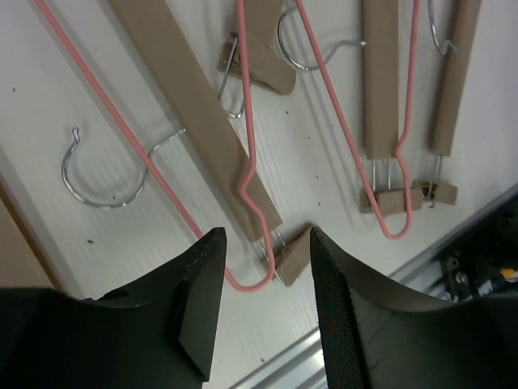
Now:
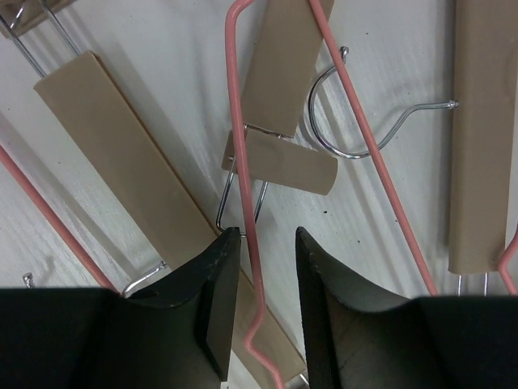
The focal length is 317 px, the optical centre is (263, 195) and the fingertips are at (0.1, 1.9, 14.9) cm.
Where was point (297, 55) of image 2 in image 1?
out of view
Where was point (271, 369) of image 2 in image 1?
[260, 214]
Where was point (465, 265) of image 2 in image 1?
[376, 154]
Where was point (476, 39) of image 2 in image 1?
[375, 3]
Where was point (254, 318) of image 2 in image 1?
[247, 171]
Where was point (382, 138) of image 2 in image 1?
[324, 59]
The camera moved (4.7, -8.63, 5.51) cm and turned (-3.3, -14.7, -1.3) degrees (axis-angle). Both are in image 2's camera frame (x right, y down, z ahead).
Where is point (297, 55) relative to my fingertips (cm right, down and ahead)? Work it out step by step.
In image 1: out of view, so can't triangulate
Depth ≈ 14.1 cm
Right of the camera = (x − centre x) × depth ÷ focal length = (297 − 263) × 14.1 ÷ 317 = 1.5 cm
Down from the camera = (y − centre y) × depth ÷ focal length = (55 − 195) × 14.1 ÷ 317 = -6.2 cm
From the fingertips = (right, down, depth) − fingertips = (1.5, -6.2, 14.1) − (0.1, 1.9, 14.9) = (1.4, -8.1, -0.8) cm
Would the fingertips close on that exact spot? no
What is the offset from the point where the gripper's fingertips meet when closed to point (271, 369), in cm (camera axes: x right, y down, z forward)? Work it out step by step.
In image 1: (260, 214)
Lens distortion: small
With the camera's turn undone = (260, 214) rotated by (3.3, 14.7, 1.3) degrees = (343, 197)
Parallax in y = 197 − 369 = -172 px
Pixels from centre = 197 − 195 = 2 px
Depth = (focal length × move down − pixels from centre × move ahead) ÷ parallax = (317 × (-8.63) − 2 × 5.51) ÷ (-172) = (-2735.71 − 11.02) ÷ (-172) = -2746.73 ÷ (-172) = 16.0 cm
Right of the camera = (x − centre x) × depth ÷ focal length = (271 − 263) × 16.0 ÷ 317 = 0.4 cm
Down from the camera = (y − centre y) × depth ÷ focal length = (369 − 195) × 16.0 ÷ 317 = 8.8 cm
From the fingertips = (right, down, depth) − fingertips = (0.4, 8.8, 16.0) − (0.1, 1.9, 14.9) = (0.3, 6.9, 1.1) cm
Would the fingertips close on that exact spot? no
